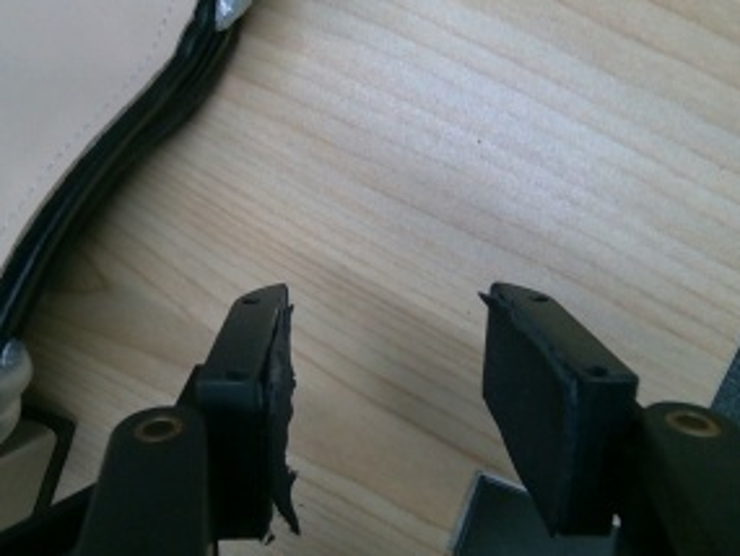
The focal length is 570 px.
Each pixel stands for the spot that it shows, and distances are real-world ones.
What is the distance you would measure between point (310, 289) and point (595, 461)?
81 mm

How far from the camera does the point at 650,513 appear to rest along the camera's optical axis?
6.7cm

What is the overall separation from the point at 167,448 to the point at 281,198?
8.6cm

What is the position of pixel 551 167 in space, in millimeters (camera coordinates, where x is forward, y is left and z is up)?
(142, -45, 27)

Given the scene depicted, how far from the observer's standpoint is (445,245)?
14.0cm

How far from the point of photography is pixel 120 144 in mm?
115

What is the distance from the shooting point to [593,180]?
0.142m

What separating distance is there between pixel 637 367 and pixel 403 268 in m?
0.061

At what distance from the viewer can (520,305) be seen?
0.092 metres

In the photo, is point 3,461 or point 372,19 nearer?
point 3,461

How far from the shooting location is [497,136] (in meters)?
0.143

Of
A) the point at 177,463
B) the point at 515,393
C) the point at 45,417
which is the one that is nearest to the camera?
the point at 177,463

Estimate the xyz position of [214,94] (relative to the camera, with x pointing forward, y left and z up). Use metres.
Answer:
(0.141, 0.040, 0.046)

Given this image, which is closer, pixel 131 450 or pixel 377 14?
pixel 131 450

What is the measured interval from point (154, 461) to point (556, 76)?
13.0 cm

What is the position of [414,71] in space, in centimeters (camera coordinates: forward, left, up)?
(14.4, -1.1, 5.2)

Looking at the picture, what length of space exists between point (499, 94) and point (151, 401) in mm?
114

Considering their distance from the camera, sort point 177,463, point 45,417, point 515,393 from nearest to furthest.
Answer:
1. point 177,463
2. point 515,393
3. point 45,417

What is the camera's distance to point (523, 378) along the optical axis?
3.38 inches

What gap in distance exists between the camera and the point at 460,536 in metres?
0.132

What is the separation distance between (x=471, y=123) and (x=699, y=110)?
57mm

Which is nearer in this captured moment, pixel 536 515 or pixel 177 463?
pixel 177 463

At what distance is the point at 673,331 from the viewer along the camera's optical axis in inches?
5.46
